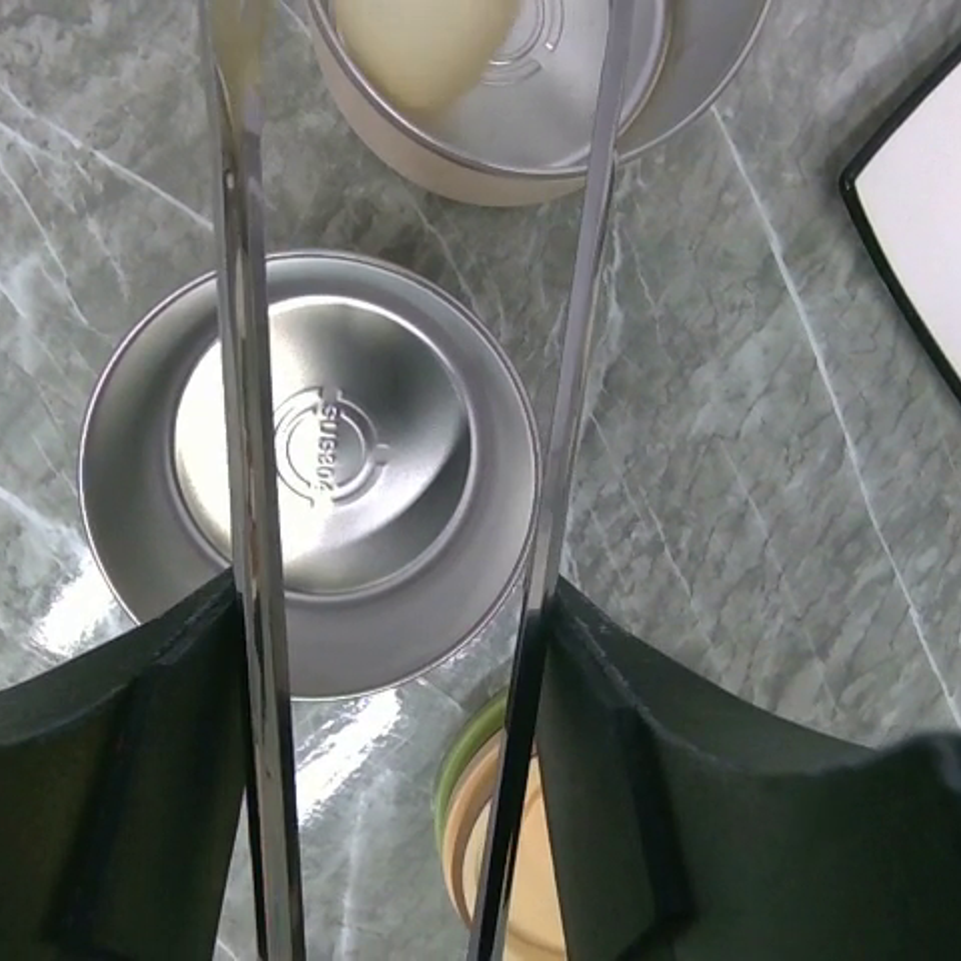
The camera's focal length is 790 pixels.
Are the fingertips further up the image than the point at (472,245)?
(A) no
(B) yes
A
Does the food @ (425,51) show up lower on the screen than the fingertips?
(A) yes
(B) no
B
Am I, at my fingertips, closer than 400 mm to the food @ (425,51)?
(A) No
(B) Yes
B
